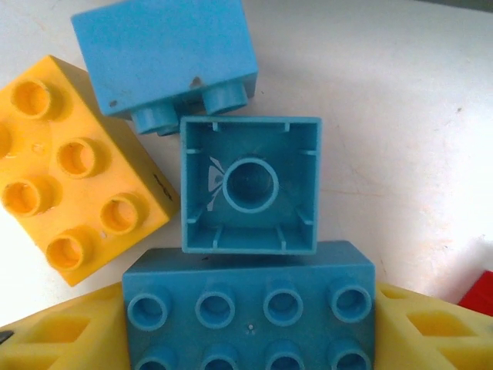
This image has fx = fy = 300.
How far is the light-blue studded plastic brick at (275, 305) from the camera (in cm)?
7.3
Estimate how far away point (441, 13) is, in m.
0.085
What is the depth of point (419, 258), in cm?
9.5
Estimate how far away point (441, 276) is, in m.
0.095
